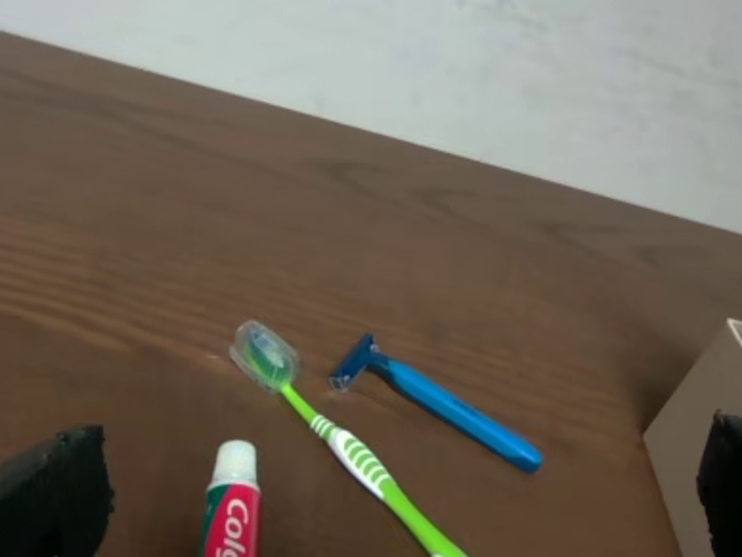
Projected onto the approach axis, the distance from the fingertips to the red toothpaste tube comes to 0.099 meters.
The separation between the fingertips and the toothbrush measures 0.231 meters.
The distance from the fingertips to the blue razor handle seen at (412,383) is 0.236 meters.
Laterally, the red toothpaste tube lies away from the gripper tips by 0.062 meters left.
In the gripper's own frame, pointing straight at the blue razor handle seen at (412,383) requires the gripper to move down.
